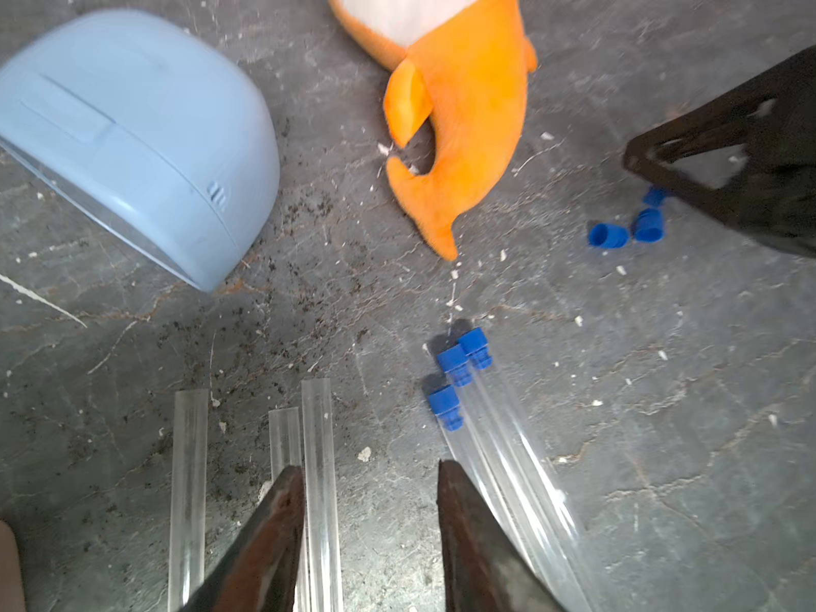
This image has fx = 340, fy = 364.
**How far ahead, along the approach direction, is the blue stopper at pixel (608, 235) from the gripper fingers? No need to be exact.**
Roughly 15 cm.

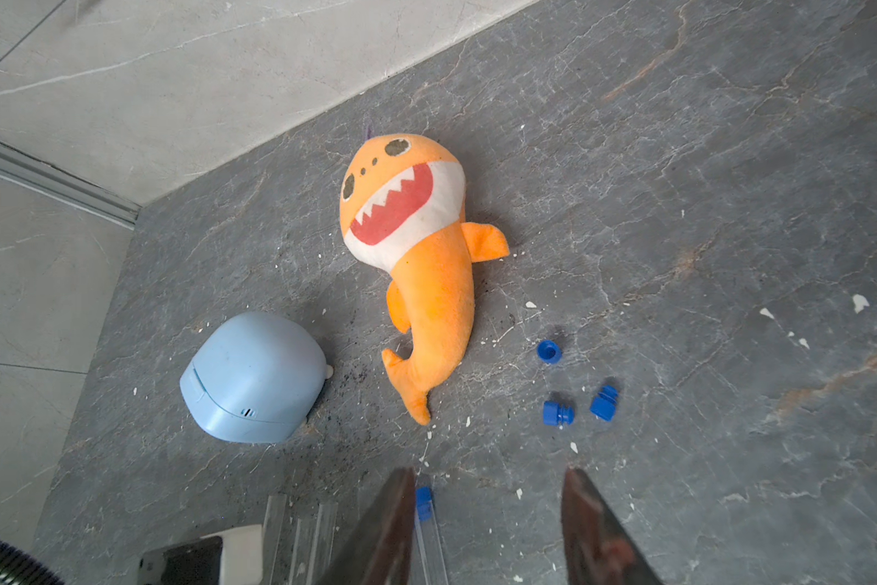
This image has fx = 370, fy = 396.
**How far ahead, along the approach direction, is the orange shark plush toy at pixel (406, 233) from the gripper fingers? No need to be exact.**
Roughly 21 cm.

